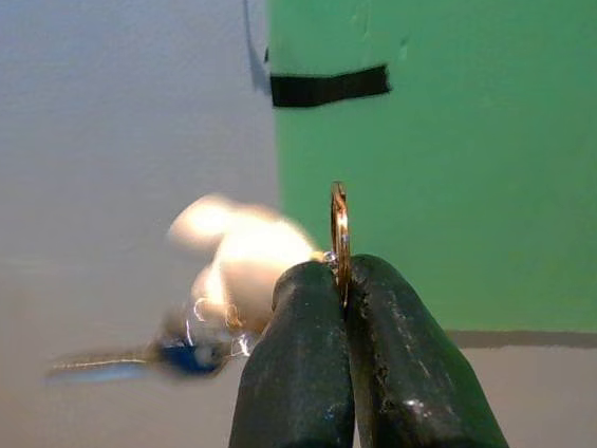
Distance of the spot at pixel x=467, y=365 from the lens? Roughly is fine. approximately 6 cm
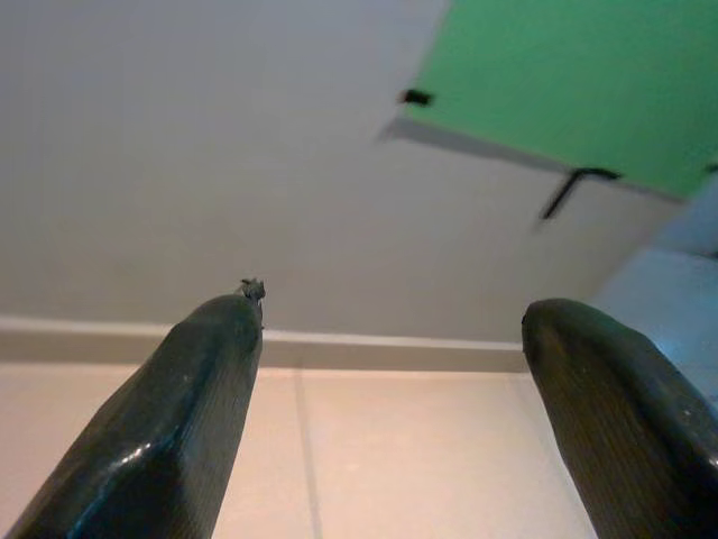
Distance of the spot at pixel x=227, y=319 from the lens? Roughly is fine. approximately 8 cm
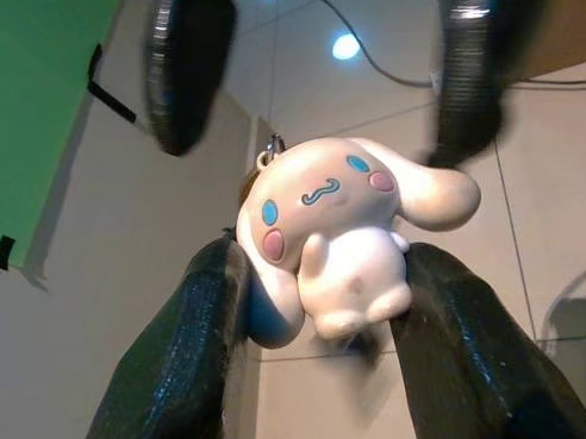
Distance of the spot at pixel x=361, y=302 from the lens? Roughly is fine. approximately 9 cm
